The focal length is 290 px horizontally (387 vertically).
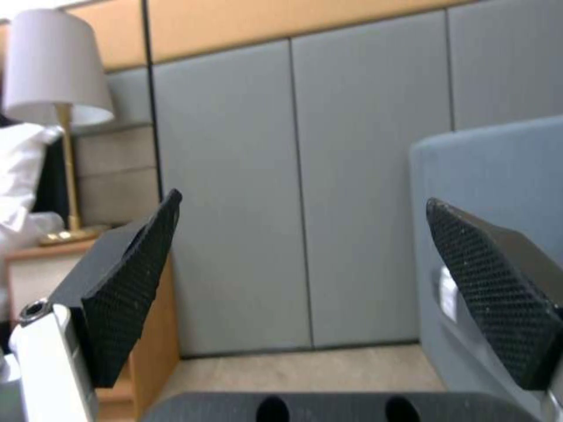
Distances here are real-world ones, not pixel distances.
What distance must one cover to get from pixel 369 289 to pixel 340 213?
0.246m

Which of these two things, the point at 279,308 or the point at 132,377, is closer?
the point at 132,377

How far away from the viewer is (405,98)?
1033 millimetres

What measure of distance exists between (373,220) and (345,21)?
0.552m

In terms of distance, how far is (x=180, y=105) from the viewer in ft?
3.660

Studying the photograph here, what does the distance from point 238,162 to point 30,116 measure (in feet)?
2.374

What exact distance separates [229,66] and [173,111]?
0.256m

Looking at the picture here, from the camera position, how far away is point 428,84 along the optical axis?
102.3cm

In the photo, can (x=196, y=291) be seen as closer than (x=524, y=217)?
No

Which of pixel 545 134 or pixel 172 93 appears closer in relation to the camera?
pixel 545 134

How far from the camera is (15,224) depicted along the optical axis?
0.937 meters

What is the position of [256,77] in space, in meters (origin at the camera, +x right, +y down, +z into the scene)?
(-0.099, -0.371, 1.078)

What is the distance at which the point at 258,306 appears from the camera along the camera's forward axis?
3.747 ft

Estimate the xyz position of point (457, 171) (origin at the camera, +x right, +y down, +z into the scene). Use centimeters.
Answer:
(52.4, -8.6, 86.3)

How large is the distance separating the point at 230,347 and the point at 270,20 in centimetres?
96.3

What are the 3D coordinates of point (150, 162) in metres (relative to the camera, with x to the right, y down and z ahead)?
(-0.526, -0.142, 1.141)

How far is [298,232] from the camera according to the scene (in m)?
1.104

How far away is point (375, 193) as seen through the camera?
3.497 ft

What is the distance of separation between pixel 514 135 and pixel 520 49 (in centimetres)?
33.6

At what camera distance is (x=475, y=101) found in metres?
1.024

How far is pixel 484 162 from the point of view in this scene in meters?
0.850
